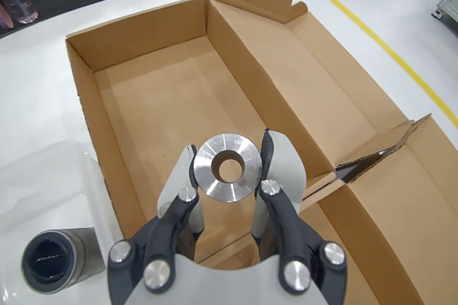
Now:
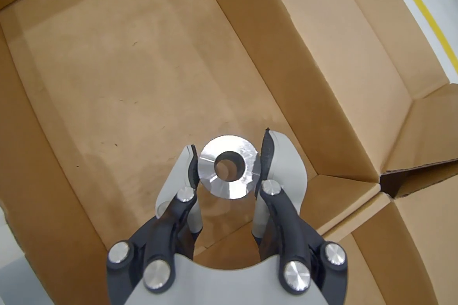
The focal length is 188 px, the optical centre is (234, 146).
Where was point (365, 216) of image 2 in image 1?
[326, 192]
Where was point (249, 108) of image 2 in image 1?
[252, 136]
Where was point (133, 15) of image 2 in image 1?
[181, 81]
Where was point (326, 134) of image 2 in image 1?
[301, 147]
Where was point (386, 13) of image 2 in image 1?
[348, 76]
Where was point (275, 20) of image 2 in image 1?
[265, 83]
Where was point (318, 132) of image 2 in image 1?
[297, 147]
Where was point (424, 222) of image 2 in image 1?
[379, 205]
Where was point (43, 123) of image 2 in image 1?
[117, 141]
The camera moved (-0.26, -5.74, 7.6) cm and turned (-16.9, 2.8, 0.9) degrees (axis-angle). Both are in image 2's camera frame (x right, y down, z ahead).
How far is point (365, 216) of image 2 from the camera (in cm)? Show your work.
Match in image 1: (326, 192)
Lens distortion: too large to triangulate
Estimated depth ~ 11.8 cm
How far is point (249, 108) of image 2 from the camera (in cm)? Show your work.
Match in image 1: (252, 136)
Lens distortion: small
With the camera's turn undone = (252, 136) rotated by (16.9, -2.8, -0.9) degrees = (243, 78)
Disparity in y = 78 - 108 = -30 px
Pixels from centre = 78 - 146 = -68 px
Depth = (focal length * move down - pixels from centre * move ahead) / disparity = (188 * (-5.74) - (-68) * 7.6) / (-30) = (-1079.12 - (-516.8)) / (-30) = -562.32 / (-30) = 18.7 cm
